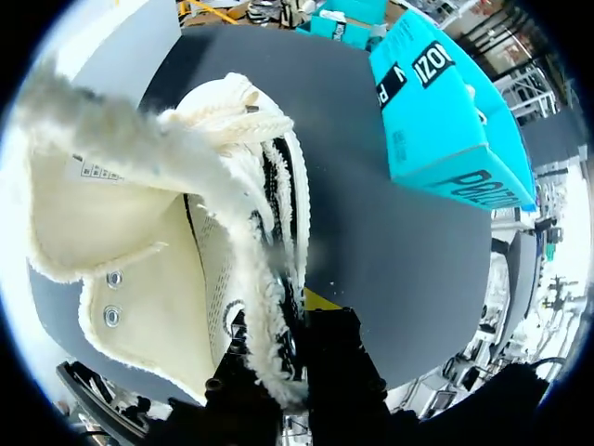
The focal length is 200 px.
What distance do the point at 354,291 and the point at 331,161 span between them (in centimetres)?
16.6

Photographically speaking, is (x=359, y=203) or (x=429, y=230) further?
(x=429, y=230)

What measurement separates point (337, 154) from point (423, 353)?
0.388 metres

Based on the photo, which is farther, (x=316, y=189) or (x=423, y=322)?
(x=423, y=322)

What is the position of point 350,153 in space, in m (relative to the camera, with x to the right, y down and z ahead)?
(0.069, -0.089, 0.244)

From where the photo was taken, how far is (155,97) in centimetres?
18.8

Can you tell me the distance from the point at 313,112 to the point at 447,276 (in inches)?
14.01

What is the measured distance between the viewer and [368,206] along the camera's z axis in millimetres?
243

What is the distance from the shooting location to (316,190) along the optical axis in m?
0.228

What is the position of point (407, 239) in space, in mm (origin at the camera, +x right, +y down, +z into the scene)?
(159, 27, 253)

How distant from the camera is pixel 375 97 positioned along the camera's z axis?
26.6cm

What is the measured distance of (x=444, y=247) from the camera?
0.890ft

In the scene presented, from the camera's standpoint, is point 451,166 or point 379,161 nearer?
point 451,166

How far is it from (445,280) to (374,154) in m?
0.255

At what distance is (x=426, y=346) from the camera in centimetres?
25.4

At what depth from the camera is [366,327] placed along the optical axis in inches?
8.99

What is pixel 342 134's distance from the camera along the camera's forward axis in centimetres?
24.4

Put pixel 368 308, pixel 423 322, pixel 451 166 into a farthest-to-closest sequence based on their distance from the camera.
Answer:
pixel 423 322 → pixel 368 308 → pixel 451 166

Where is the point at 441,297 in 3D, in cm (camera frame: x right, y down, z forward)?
(25.9, 14.0, 26.5)

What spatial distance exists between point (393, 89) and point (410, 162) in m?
0.126

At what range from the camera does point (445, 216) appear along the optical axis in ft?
0.908

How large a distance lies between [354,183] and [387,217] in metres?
0.067

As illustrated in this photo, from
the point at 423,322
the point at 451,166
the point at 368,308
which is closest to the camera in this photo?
the point at 451,166
